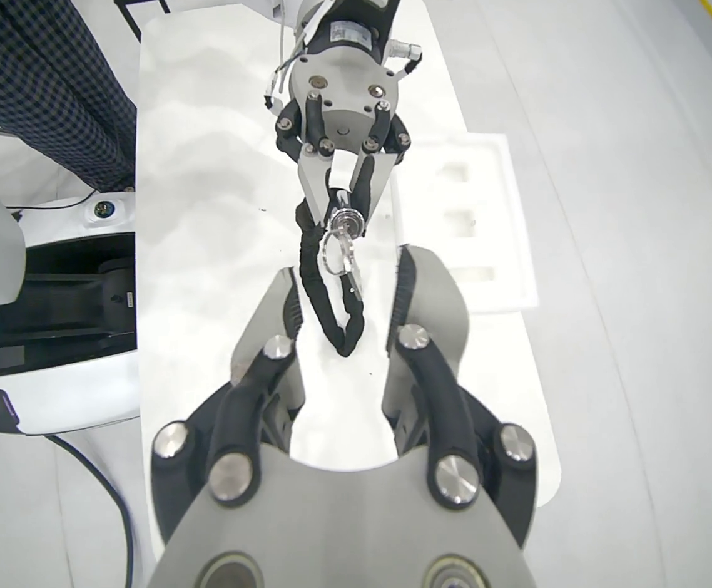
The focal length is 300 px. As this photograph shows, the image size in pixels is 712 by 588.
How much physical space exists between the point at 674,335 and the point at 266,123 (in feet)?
5.45

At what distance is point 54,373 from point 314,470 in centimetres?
87.8

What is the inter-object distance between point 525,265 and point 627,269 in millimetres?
1109

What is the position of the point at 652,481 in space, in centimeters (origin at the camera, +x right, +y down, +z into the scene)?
(109.0, 69.8, 103.9)

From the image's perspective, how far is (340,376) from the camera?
0.46 m

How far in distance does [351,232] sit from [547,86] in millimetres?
1763

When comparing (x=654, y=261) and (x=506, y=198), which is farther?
(x=654, y=261)

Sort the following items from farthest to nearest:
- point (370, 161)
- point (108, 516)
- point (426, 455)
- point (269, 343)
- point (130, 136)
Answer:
point (108, 516) → point (130, 136) → point (370, 161) → point (269, 343) → point (426, 455)

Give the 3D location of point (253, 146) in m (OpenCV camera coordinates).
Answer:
(-0.185, -0.257, 0.505)

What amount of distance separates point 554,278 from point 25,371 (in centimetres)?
162.3

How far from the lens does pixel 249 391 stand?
2.94 inches

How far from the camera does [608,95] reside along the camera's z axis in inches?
52.29

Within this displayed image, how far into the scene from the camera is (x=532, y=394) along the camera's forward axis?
1.540 feet

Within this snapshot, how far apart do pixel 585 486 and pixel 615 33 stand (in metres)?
2.25

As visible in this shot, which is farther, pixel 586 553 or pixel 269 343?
pixel 586 553

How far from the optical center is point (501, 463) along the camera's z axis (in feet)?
0.21

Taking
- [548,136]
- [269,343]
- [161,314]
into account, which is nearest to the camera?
[269,343]

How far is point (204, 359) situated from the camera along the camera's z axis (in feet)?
1.48

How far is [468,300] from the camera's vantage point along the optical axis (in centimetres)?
45.7

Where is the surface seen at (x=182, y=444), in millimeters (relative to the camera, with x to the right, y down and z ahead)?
(-39, 34, 68)

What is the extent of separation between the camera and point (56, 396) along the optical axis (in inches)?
25.00

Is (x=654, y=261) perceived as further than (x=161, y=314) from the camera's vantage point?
Yes

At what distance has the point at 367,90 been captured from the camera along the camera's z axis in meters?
0.19
